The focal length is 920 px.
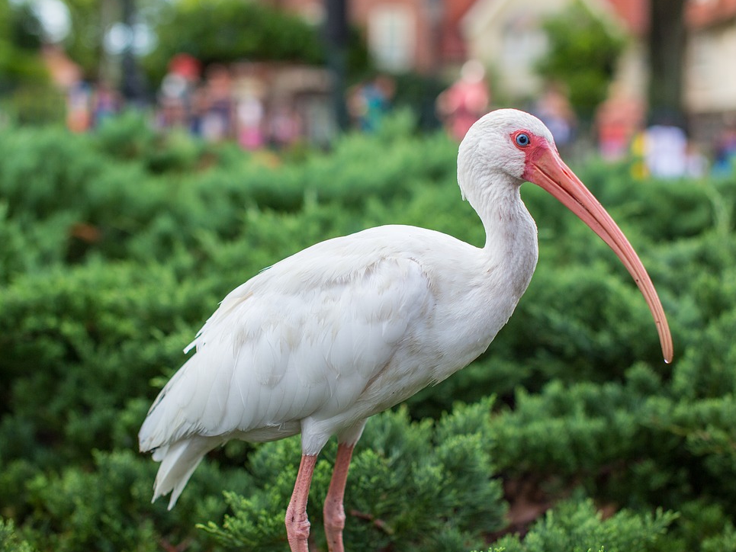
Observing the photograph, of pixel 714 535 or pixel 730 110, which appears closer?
pixel 714 535

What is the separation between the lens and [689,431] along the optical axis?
4013mm

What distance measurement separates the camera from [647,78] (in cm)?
2135

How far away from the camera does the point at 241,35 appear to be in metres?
27.4

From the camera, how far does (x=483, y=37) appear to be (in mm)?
39666

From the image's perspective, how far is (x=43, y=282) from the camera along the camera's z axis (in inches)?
200

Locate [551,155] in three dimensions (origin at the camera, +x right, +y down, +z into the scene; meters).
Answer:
(0.58, -0.38, 2.86)

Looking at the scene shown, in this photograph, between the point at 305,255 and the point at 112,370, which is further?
the point at 112,370

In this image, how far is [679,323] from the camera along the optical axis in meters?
4.67

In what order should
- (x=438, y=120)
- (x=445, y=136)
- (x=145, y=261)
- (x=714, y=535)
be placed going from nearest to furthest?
(x=714, y=535), (x=145, y=261), (x=445, y=136), (x=438, y=120)

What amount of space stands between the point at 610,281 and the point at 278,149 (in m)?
9.05

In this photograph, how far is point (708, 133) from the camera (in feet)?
74.1

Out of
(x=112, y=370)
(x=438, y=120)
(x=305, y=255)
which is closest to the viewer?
(x=305, y=255)

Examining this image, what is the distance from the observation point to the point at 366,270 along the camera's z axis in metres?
2.92

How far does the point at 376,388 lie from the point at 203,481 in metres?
1.54

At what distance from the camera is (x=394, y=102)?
17052 millimetres

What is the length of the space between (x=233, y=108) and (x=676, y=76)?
965 centimetres

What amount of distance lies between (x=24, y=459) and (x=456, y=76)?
27.7 meters

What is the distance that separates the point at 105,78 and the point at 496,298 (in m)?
41.5

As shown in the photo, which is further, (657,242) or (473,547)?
(657,242)

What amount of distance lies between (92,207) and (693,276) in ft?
14.3

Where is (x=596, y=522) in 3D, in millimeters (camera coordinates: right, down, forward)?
(864, 932, 3456)

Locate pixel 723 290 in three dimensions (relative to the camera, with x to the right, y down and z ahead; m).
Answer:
(1.90, 0.08, 4.84)
